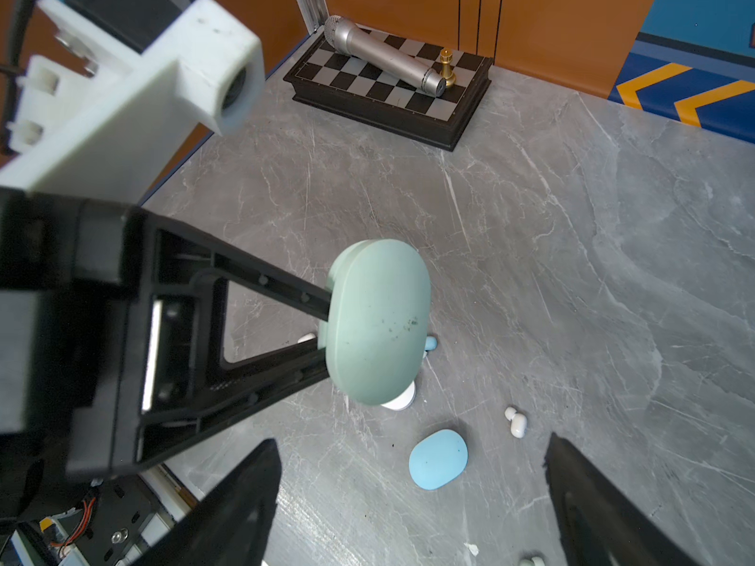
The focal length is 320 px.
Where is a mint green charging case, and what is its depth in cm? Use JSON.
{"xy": [380, 321], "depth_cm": 11.7}
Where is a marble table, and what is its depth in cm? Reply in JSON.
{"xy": [659, 293], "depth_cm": 37.1}
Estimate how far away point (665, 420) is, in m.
0.32
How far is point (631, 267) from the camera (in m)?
0.39
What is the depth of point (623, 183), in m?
0.43
